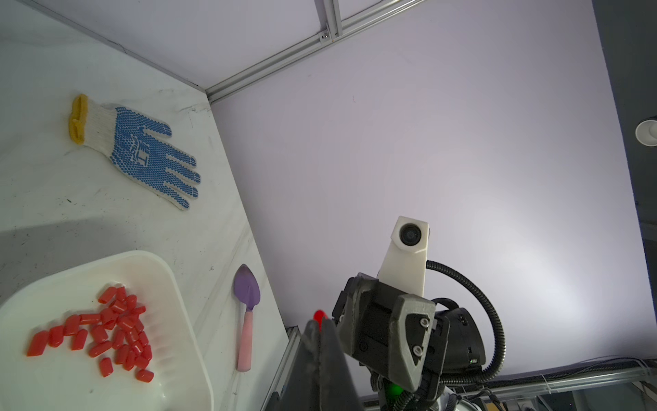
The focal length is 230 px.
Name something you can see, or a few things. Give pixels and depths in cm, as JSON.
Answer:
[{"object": "blue-dotted work glove", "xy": [142, 152], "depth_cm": 39.2}, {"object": "white tray", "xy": [167, 284], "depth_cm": 31.1}, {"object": "pink handle", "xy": [245, 320], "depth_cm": 49.8}]

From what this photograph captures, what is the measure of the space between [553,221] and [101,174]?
0.939 m

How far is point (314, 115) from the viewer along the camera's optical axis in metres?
0.658

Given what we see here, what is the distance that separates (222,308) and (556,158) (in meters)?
0.841

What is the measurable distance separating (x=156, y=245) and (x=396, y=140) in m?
0.577

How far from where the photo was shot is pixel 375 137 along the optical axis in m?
0.637

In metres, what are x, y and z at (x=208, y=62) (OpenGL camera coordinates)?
(-0.282, 0.325, -0.571)

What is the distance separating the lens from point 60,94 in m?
0.305

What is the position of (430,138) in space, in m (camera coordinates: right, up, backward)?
(0.286, 0.159, -0.611)

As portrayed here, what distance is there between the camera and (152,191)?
39.3 centimetres

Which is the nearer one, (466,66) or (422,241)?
(422,241)

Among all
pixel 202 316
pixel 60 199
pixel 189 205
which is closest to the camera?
pixel 60 199

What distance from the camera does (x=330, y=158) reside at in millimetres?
667

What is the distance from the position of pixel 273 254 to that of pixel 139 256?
471 millimetres

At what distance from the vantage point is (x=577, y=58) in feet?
1.746

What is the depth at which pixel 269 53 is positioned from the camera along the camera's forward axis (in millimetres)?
623

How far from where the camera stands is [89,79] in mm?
347

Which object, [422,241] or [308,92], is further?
[308,92]
